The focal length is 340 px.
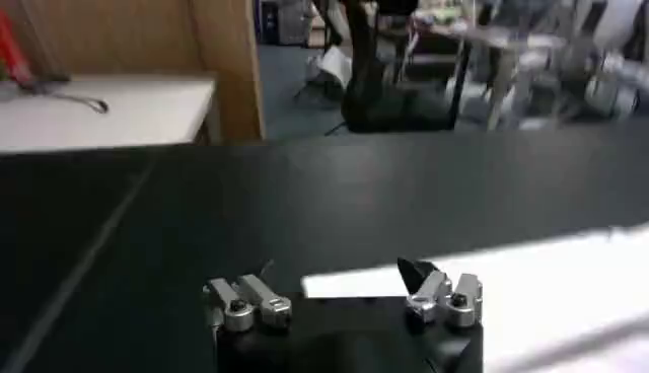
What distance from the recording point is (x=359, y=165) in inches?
21.17

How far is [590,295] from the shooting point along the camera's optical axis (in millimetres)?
313

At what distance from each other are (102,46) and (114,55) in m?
0.042

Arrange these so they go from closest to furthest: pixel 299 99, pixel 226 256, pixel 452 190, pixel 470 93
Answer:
pixel 226 256 < pixel 452 190 < pixel 470 93 < pixel 299 99

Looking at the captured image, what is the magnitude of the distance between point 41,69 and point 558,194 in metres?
1.575

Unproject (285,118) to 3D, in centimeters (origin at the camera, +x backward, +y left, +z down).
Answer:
(-310.3, 33.8, -63.6)

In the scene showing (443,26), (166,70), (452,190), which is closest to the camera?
(452,190)

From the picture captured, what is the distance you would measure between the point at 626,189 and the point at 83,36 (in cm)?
154.2

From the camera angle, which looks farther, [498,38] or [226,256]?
[498,38]

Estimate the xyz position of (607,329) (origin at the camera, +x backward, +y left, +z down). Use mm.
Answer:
(-283, -243, 122)

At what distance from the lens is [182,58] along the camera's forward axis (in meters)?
1.263

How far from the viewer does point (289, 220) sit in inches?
16.72

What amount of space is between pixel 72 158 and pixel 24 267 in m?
0.275

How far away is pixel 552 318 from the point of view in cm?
29.3

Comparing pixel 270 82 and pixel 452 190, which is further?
pixel 270 82

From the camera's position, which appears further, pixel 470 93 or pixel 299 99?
pixel 299 99

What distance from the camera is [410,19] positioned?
7.102 ft

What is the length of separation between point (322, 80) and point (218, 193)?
3.679m

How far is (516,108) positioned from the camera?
2.981m

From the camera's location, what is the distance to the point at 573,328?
11.17 inches

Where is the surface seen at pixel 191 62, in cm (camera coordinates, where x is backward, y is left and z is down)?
(-129.3, 50.8, -48.3)

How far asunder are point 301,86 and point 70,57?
2919 millimetres

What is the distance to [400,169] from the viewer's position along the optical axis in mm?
526
